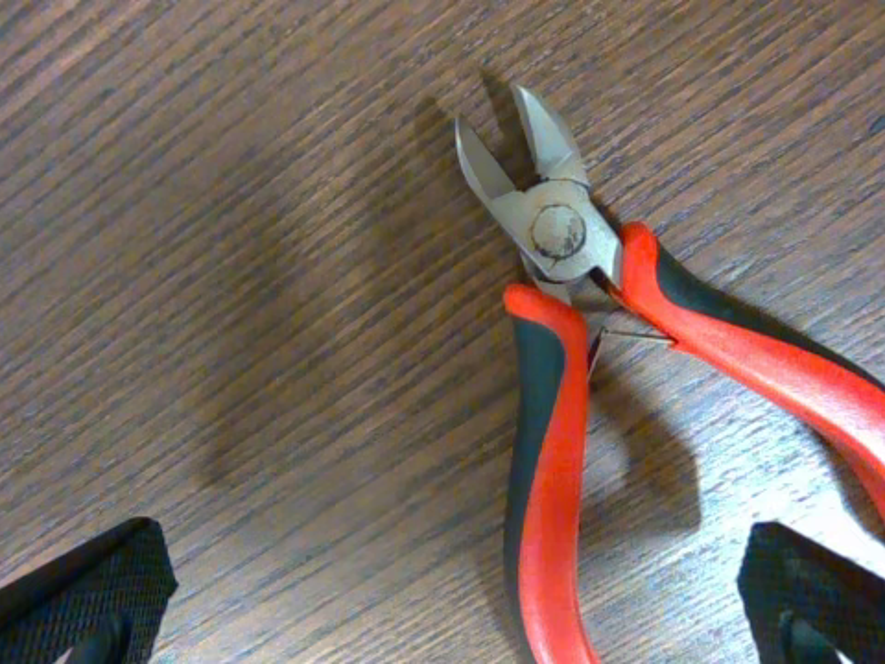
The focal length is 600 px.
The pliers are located 0.054 m from the end effector's fingertips.
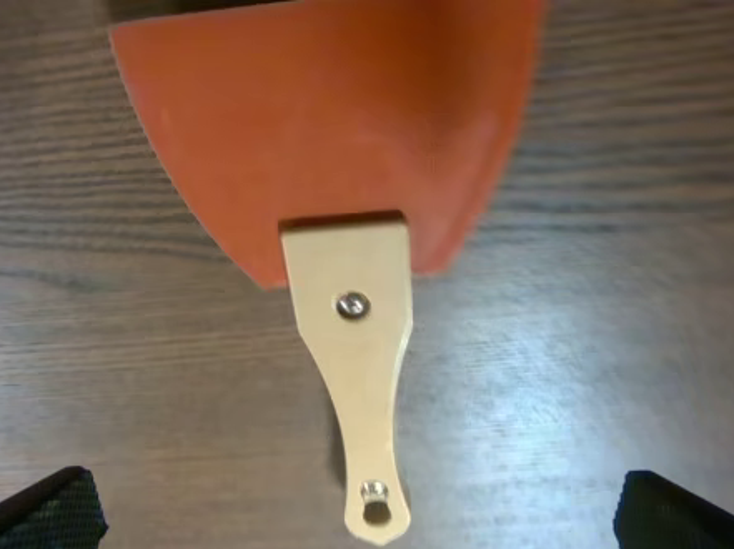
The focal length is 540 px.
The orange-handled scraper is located 0.088 m from the end effector's fingertips.
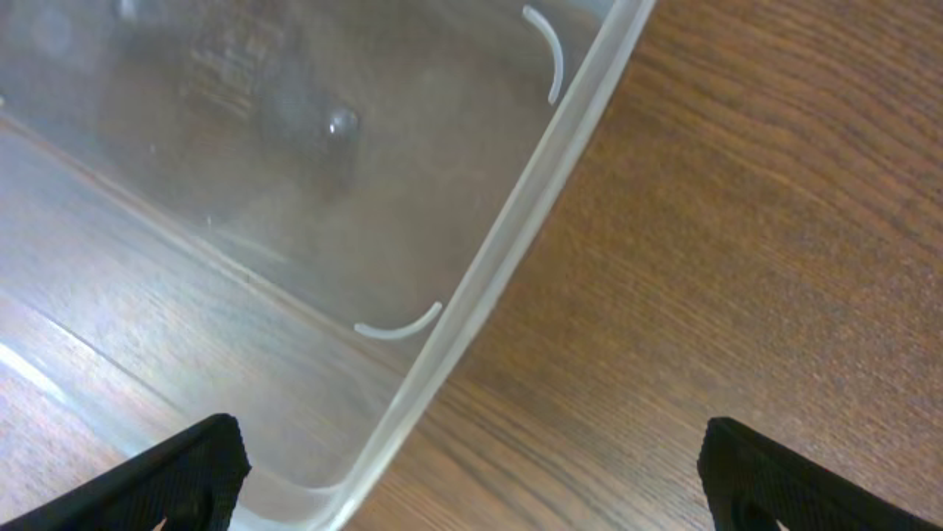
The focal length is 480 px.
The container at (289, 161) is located 0.160 m from the end effector's fingertips.
